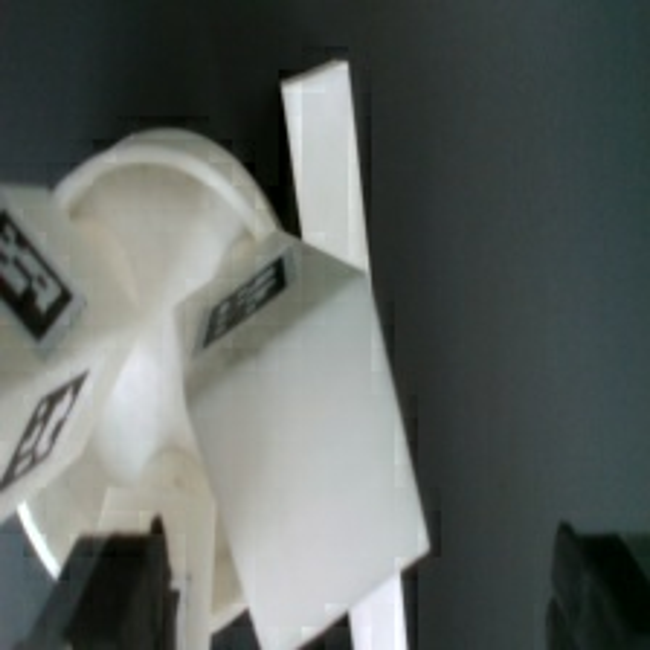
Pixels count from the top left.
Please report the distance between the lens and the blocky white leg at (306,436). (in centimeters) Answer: About 8.4 centimeters from the camera.
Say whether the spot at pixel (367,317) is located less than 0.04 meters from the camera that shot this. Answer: no
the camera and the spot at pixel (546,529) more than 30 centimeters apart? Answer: no
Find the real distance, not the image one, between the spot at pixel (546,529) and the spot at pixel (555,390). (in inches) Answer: Straight line: 1.6 inches.
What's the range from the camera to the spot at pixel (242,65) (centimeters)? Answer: About 16.6 centimeters.
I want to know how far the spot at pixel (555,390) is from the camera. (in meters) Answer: Depth: 0.206 meters.
